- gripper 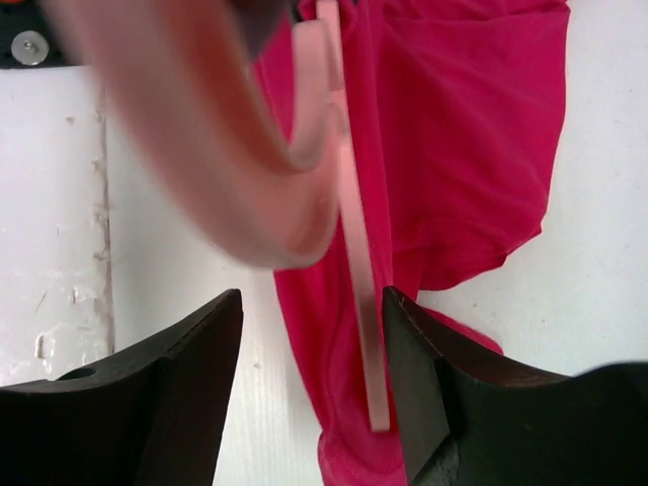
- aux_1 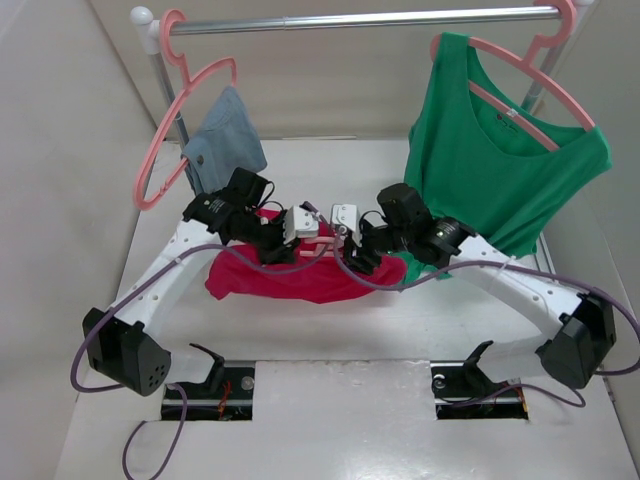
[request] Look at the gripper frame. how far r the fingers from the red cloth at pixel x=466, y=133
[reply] ~24.0 centimetres
